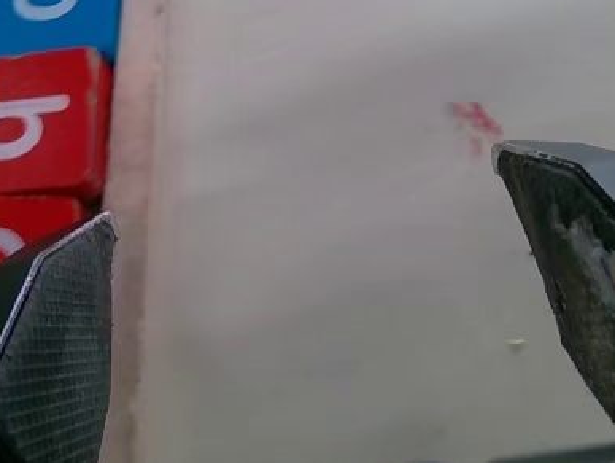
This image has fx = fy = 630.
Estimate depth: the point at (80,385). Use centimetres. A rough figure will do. 8
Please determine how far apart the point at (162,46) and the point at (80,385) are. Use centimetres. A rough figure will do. 8
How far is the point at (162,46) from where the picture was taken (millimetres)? 130
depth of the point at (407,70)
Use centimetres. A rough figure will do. 14
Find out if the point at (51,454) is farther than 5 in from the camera no
